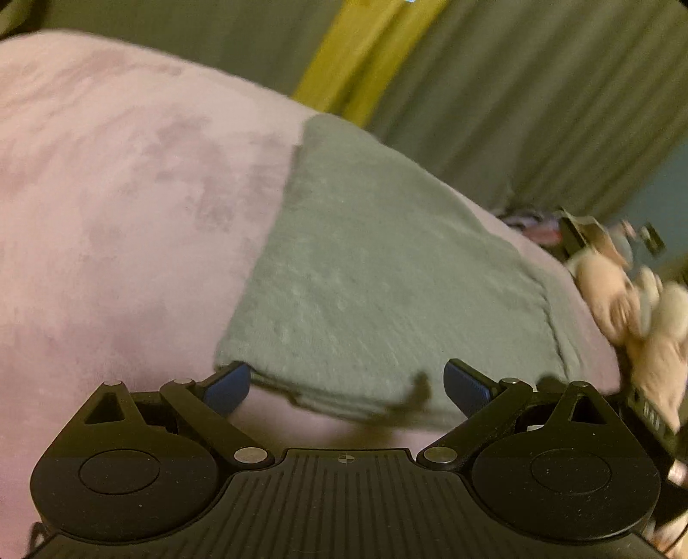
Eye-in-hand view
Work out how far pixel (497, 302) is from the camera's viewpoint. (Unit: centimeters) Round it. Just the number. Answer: 26
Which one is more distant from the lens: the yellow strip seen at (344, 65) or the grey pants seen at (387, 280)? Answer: yellow strip
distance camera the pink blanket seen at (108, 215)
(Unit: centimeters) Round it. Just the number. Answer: 16
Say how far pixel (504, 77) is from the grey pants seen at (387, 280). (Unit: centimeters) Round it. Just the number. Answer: 108
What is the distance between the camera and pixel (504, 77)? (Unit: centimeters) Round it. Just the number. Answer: 83
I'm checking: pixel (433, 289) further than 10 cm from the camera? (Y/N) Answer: Y
